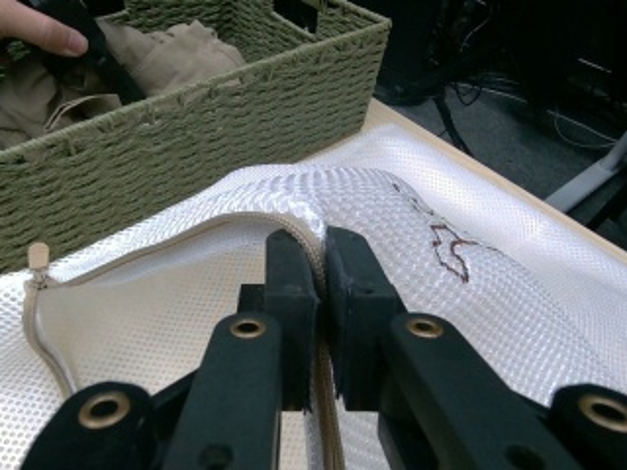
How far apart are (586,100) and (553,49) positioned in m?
0.365

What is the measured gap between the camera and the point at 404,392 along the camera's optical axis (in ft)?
0.215

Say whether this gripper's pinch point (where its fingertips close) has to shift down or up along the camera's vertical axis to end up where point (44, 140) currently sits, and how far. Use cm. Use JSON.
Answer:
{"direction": "up", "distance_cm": 6.2}

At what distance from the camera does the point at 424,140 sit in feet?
1.507

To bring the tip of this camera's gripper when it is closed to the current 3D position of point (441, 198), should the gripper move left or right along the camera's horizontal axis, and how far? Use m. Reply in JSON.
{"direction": "right", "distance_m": 0.119}

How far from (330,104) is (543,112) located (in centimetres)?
164.7

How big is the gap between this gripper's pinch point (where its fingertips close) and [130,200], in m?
0.240

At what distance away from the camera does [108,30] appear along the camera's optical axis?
0.332 m

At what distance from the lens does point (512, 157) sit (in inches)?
61.44

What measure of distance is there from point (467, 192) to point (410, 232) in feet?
0.797

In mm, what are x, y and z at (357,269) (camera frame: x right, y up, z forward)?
(9, -7, 86)

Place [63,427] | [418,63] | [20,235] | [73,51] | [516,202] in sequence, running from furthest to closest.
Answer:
[418,63] → [516,202] → [73,51] → [20,235] → [63,427]

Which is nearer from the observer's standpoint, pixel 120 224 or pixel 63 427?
pixel 63 427

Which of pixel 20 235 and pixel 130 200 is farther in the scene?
pixel 130 200

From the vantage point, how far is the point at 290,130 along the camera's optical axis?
39.0 cm

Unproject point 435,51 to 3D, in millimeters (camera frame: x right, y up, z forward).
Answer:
(487, 737, 1753)

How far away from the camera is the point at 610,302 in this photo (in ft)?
1.145

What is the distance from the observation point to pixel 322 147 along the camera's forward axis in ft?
1.455

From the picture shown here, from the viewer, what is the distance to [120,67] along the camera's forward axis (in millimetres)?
325

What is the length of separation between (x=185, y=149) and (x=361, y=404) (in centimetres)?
27.4

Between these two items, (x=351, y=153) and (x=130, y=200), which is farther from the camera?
(x=351, y=153)

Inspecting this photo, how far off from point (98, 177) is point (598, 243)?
41.2cm

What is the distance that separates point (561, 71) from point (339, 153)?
156.2 cm

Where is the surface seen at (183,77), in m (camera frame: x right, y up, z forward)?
(-0.119, 0.144, 0.379)

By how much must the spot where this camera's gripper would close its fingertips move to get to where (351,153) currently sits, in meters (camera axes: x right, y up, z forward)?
(0.039, 0.088, 0.321)

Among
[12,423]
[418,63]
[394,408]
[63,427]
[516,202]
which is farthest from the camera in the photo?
[418,63]

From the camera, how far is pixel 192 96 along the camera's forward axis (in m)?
0.289
